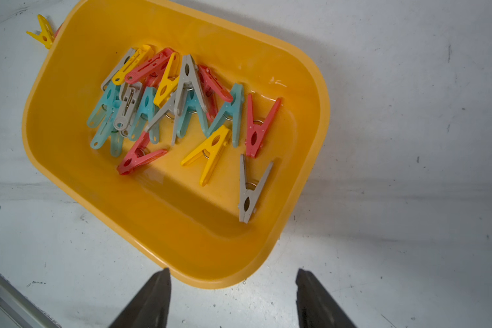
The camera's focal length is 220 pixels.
How far is it from the fingertips to the yellow box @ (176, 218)?
[a] 7.5 centimetres
[b] 12.8 centimetres
b
